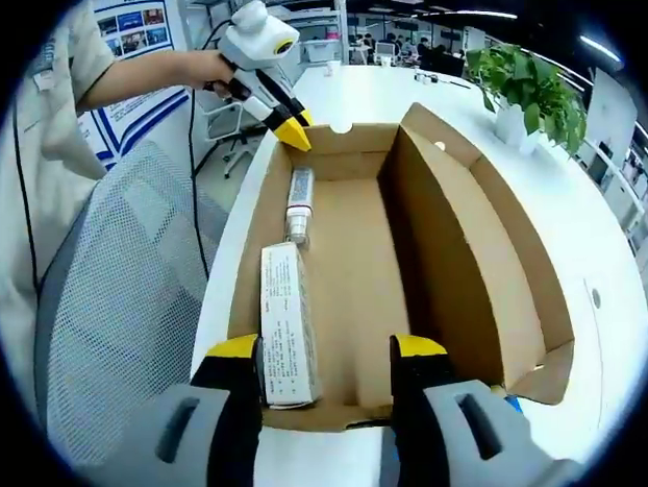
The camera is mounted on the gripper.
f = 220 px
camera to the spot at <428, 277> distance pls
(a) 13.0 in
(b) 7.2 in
b
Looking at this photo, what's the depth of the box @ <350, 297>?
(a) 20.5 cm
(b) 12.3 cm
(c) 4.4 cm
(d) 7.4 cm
a
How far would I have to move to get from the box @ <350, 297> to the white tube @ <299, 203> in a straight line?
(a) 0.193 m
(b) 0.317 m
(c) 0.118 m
c
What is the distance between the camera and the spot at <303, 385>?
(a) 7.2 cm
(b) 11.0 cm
b
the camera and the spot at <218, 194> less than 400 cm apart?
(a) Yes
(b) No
a
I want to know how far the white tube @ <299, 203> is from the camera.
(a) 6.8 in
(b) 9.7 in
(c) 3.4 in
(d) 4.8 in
b
